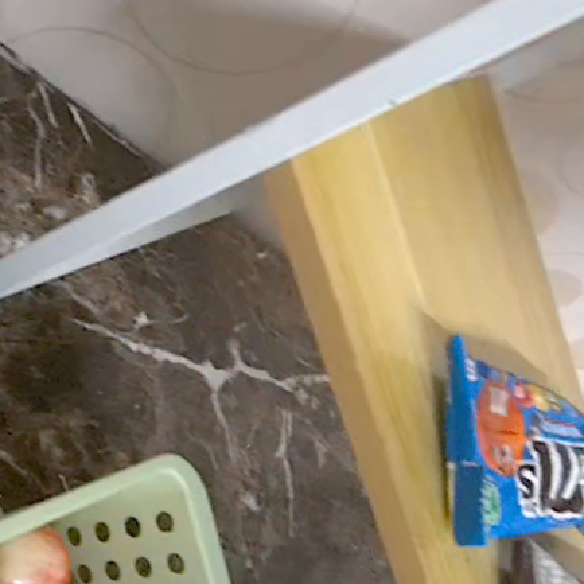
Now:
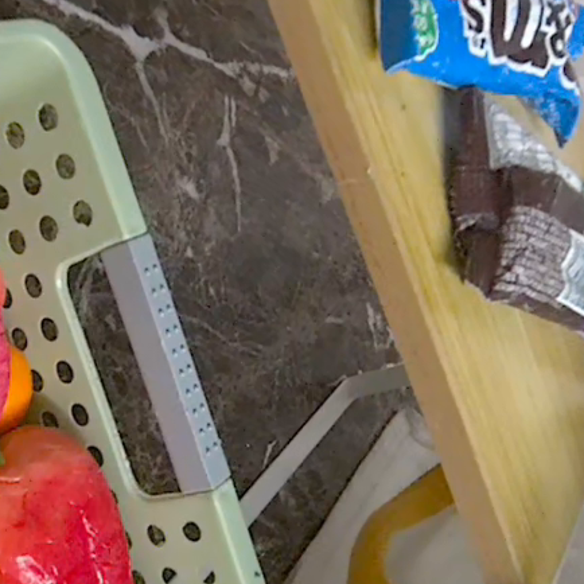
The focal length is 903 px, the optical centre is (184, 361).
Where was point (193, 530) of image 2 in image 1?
out of view
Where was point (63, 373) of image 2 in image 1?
out of view
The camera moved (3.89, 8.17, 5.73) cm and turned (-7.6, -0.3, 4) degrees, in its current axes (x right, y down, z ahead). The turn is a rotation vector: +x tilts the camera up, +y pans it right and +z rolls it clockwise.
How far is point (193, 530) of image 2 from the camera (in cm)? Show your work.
Match in image 1: out of view, so can't triangulate
Depth ≈ 30.0 cm
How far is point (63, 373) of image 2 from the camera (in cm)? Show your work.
Match in image 1: out of view, so can't triangulate
Depth ≈ 31.2 cm
